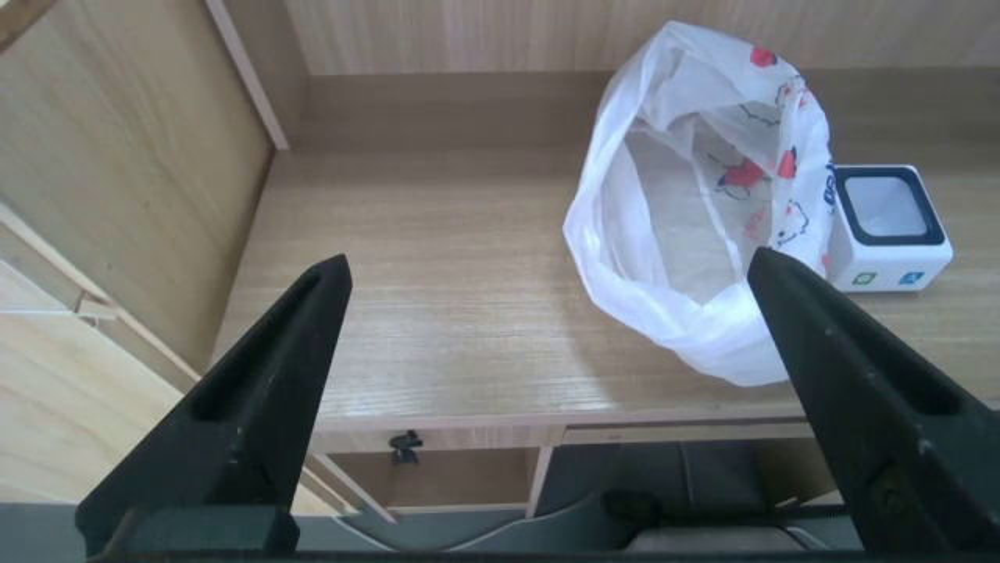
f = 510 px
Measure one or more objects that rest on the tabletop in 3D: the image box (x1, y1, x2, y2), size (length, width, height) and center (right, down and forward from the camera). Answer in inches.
- white plastic bag: [564, 22, 834, 386], [13.0, 8.2, 5.3], [7.0, -3.0, 18.7] in

